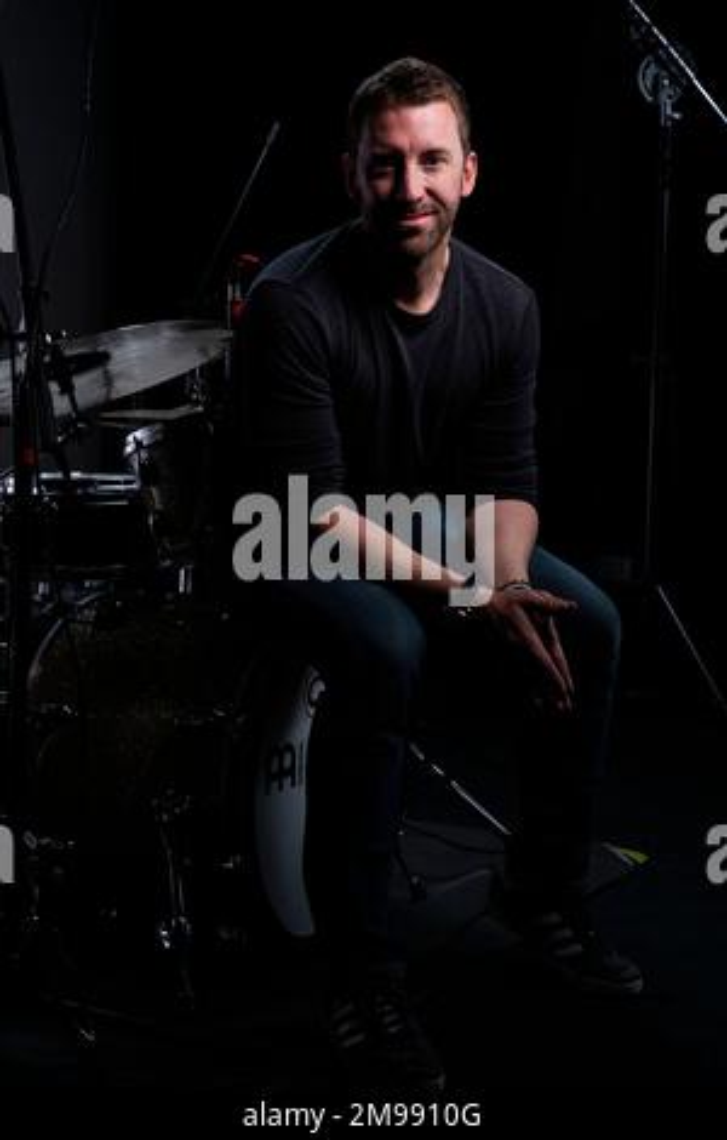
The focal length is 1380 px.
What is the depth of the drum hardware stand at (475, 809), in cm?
257.7
